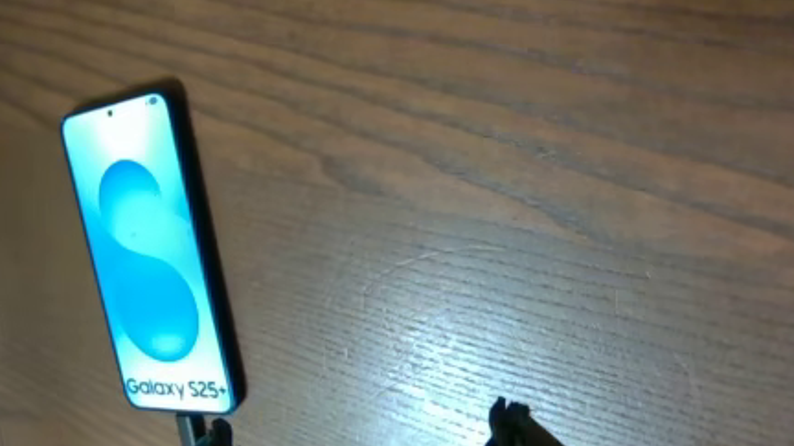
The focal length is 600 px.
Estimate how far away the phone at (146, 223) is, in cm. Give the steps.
True size ≈ 15.8 cm
Edges: (119, 94), (185, 410)
Apparent size = √((185 - 119)² + (410 - 94)²) = 323 px
Depth = focal length · true size / apparent size = 600 · 15.8 / 323 = 29.3 cm
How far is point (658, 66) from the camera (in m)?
0.19
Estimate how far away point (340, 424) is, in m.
0.27
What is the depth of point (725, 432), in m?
0.20
